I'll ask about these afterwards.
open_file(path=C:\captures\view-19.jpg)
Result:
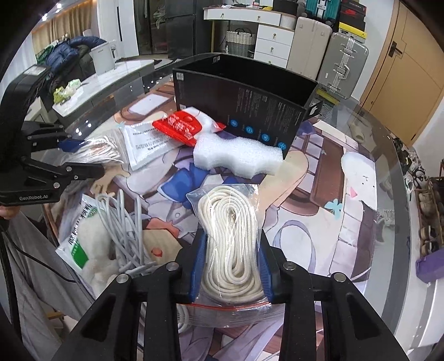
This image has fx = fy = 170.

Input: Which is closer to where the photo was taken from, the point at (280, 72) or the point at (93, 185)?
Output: The point at (93, 185)
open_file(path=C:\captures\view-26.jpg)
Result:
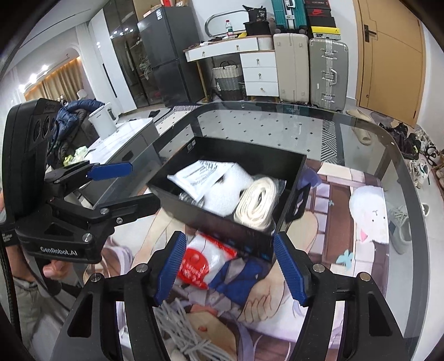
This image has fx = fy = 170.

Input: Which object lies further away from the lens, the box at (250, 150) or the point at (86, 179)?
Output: The box at (250, 150)
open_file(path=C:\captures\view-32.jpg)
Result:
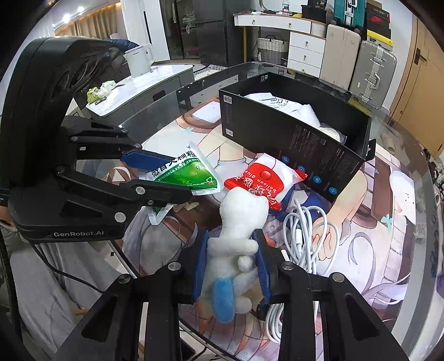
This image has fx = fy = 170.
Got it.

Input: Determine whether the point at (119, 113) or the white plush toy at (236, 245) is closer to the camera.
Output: The white plush toy at (236, 245)
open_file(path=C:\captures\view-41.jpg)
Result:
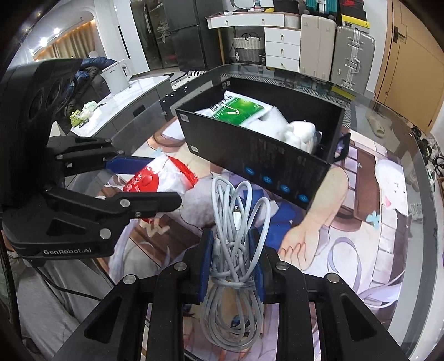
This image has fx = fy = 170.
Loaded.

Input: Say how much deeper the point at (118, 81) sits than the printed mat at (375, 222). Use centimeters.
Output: 62.2 cm
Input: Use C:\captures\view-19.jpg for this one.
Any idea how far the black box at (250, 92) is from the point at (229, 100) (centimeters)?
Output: 3.1 cm
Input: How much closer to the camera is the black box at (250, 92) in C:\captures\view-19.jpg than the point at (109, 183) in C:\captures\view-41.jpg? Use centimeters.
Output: 7.4 cm
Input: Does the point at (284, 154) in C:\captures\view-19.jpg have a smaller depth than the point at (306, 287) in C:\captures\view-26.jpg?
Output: No
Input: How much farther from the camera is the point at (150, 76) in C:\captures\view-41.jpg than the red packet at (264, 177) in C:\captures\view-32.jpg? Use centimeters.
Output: 188.5 cm
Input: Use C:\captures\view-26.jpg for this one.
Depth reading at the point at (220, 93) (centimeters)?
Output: 178.2 cm
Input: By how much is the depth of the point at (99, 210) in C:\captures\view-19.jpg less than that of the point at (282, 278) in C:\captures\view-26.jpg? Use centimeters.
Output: 6.4 cm
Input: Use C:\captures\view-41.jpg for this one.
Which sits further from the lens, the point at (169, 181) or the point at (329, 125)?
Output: The point at (329, 125)
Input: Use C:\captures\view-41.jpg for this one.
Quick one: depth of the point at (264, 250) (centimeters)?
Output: 9.2 cm
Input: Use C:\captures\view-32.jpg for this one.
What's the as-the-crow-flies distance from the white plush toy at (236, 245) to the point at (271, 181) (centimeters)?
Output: 8.5 cm
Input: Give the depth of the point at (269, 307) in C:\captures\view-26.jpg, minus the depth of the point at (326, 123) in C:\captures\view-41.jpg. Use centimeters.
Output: -3.6 cm
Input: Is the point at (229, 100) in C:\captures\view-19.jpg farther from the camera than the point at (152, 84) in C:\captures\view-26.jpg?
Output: No
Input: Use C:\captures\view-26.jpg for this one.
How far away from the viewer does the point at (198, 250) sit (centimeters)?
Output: 18.9 cm
